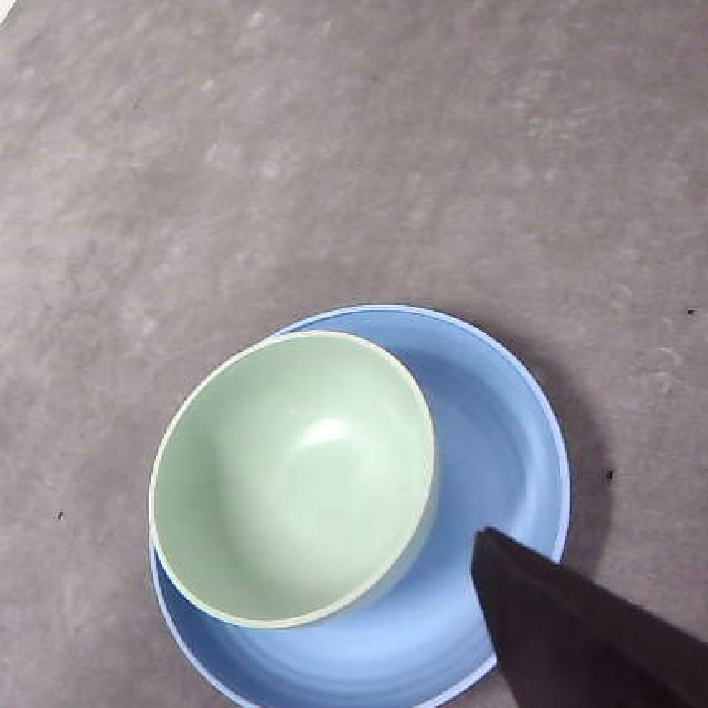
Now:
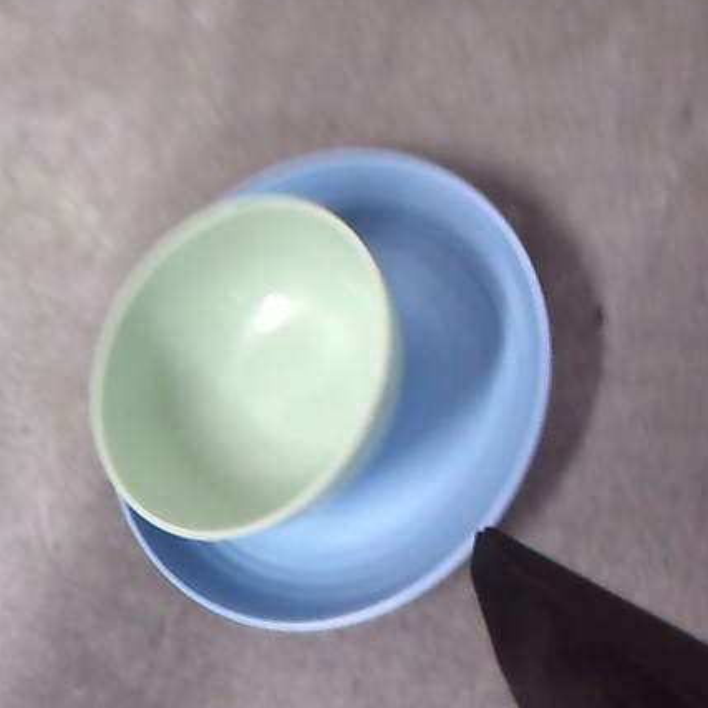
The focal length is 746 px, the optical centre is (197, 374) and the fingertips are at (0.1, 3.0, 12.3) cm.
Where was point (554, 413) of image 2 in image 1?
[568, 556]
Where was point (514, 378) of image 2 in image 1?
[534, 521]
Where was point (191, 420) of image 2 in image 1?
[232, 520]
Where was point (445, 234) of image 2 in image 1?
[479, 386]
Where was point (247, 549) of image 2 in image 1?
[272, 651]
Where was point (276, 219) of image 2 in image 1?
[334, 350]
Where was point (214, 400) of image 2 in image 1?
[256, 504]
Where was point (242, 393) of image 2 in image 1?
[283, 502]
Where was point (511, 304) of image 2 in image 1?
[535, 454]
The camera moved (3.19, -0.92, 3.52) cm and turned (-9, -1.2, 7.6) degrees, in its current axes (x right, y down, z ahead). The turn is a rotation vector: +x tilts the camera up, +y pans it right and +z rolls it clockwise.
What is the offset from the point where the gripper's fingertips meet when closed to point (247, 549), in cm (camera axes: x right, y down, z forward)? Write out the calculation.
In image 1: (272, 651)
Lens distortion: small
Corrected for the turn = (272, 651) rotated by (9, 1.2, -7.6) degrees = (311, 512)
Disparity in x = 311 - 247 = 64 px
Pixels from centre = 311 - 197 = 114 px
Depth = (focal length * move right - pixels from centre * move ahead) / disparity = (746 * 3.19 - 114 * 3.52) / 64 = (2379.74 - 401.28) / 64 = 1978.46 / 64 = 30.9 cm
Right of the camera = (x - centre x) * depth / focal length = (247 - 197) * 30.9 / 746 = 2.1 cm
Down from the camera = (y - centre y) * depth / focal length = (549 - 374) * 30.9 / 746 = 7.2 cm
From the fingertips = (right, down, depth) - fingertips = (2.1, 7.2, 30.9) - (0.1, 3.0, 12.3) = (2.0, 4.2, 18.6) cm
Would closing now pinch that exact spot? no
